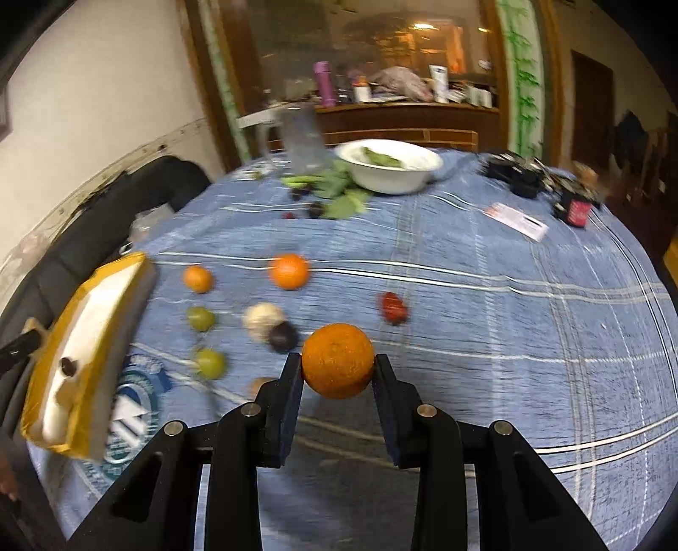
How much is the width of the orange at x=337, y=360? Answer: 3.1 centimeters.
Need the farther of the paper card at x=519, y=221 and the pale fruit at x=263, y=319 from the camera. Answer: The paper card.
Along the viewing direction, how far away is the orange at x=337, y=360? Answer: 10.4 centimeters.
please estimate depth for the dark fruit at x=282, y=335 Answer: 18.8 centimeters.
